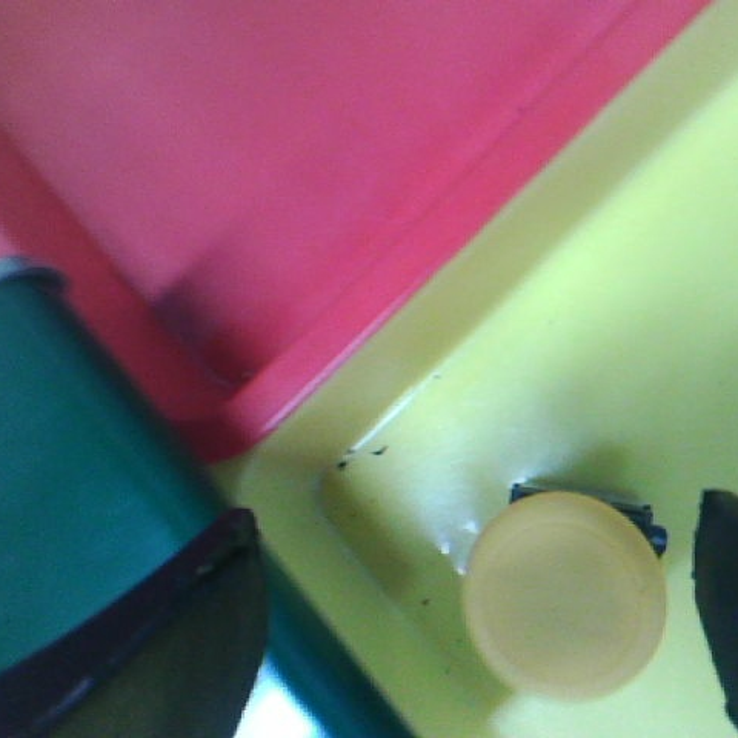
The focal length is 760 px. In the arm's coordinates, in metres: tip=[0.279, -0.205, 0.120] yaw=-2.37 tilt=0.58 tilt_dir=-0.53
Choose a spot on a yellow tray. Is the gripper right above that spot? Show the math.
Yellow tray: pixel (718, 299)
Going straight down, the gripper lands at: (515, 548)
Error right in the picture: about 0.051 m
Error up in the picture: about 0.064 m
Picture right, in the arm's axes = (cos(yaw), sin(yaw)) = (cos(-2.37), sin(-2.37)) = (-0.717, -0.697)
Picture up, in the arm's axes = (-sin(yaw), cos(yaw)) = (0.697, -0.717)
Move = error right * picture right + error up * picture up = 0.051 * (-0.717, -0.697) + 0.064 * (0.697, -0.717) = (0.008, -0.081) m
New position = tip + move = (0.279, -0.205) + (0.008, -0.081) = (0.287, -0.286) m
Length of the move = sqrt(0.008^2 + (-0.081)^2) = 0.081 m
Lined up (within 0.02 m)? 0.081 >= 0.02, so no
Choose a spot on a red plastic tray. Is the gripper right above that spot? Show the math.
Red plastic tray: pixel (245, 176)
Going straight down, the gripper lands at: (515, 548)
Error right in the picture: about -0.094 m
Error up in the picture: about 0.115 m
Picture right, in the arm's axes = (cos(yaw), sin(yaw)) = (cos(-2.37), sin(-2.37)) = (-0.717, -0.697)
Picture up, in the arm's axes = (-sin(yaw), cos(yaw)) = (0.697, -0.717)
Move = error right * picture right + error up * picture up = -0.094 * (-0.717, -0.697) + 0.115 * (0.697, -0.717) = (0.148, -0.017) m
New position = tip + move = (0.279, -0.205) + (0.148, -0.017) = (0.427, -0.222) m
Length of the move = sqrt(0.148^2 + (-0.017)^2) = 0.149 m
Lined up (within 0.02 m)? 0.149 >= 0.02, so no
